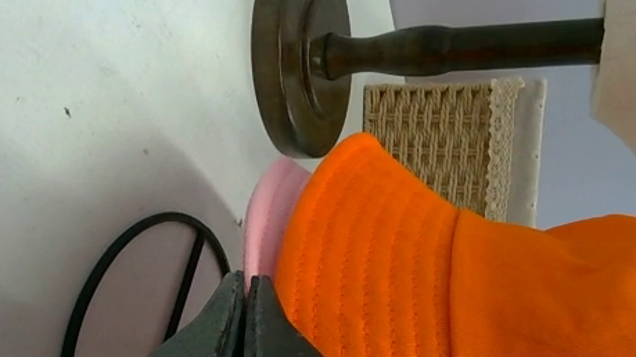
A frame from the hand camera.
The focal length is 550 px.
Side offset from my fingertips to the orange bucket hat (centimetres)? right 9.5
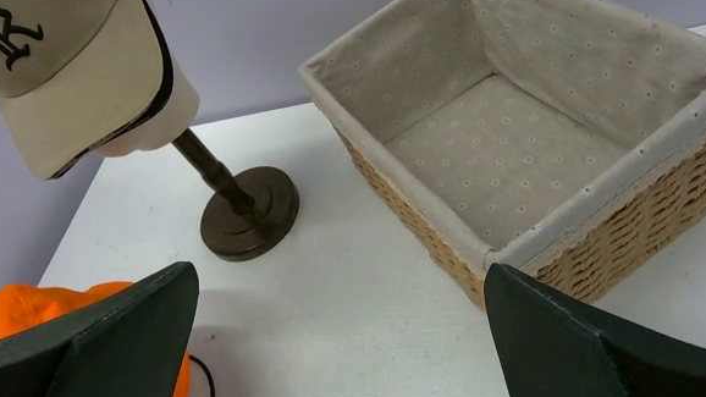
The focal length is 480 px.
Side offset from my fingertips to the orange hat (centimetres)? left 26.9
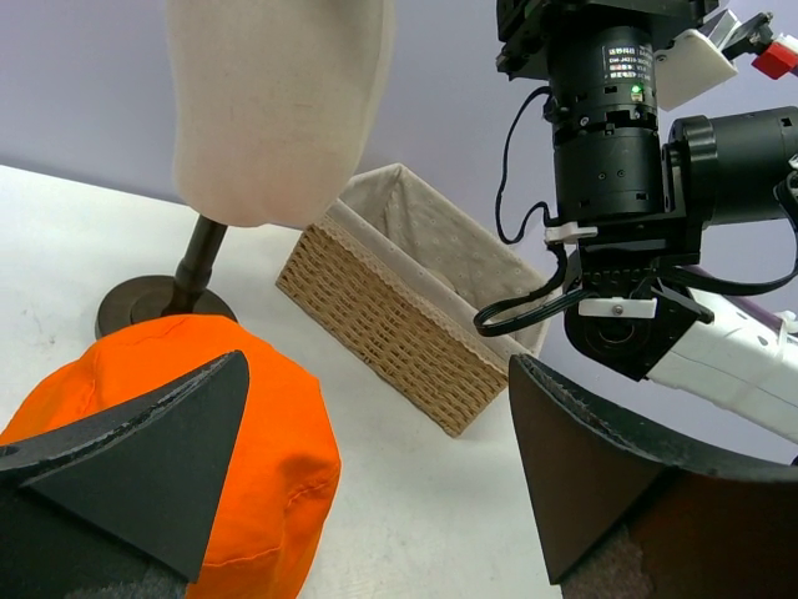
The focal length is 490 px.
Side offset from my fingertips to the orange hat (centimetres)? left 5.6
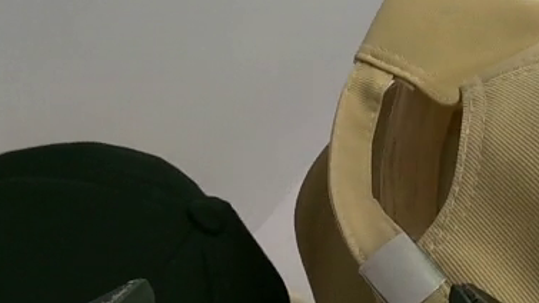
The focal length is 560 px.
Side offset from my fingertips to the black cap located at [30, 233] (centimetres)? left 10.2
